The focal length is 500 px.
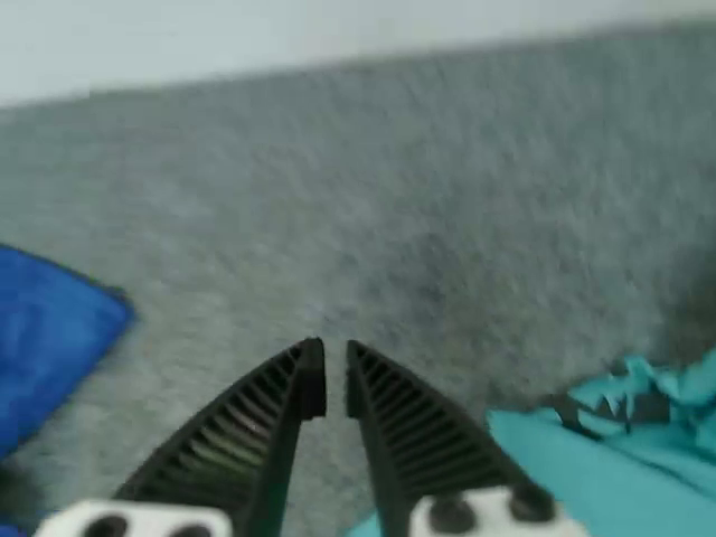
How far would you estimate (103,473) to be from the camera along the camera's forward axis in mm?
281

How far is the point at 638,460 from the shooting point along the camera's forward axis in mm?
275

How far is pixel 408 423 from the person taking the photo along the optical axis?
9.9cm

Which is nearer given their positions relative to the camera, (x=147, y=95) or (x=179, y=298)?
(x=179, y=298)

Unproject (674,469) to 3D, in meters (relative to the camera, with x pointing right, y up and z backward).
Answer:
(0.172, -0.108, -0.274)

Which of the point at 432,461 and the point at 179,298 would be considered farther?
the point at 179,298

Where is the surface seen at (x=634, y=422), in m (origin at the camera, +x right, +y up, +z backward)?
(0.163, -0.089, -0.296)

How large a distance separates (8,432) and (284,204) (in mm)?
209

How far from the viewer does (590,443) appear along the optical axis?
275mm

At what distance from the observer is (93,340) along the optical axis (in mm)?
299

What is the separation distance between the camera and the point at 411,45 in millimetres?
406

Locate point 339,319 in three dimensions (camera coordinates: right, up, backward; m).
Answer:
(-0.011, -0.031, -0.319)

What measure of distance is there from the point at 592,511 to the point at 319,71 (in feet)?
1.171

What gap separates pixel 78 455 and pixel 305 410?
0.229 m

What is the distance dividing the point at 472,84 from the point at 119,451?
36.4 centimetres

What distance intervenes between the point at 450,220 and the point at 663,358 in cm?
15.8

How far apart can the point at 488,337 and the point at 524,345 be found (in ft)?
0.073

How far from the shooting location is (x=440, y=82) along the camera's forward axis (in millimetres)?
412

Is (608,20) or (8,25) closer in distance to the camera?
(8,25)

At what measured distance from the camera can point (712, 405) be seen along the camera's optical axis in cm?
29.5

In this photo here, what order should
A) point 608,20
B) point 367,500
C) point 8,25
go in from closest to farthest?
point 367,500 → point 8,25 → point 608,20

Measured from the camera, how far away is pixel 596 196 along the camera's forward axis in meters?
0.366

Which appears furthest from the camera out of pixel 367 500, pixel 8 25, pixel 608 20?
pixel 608 20
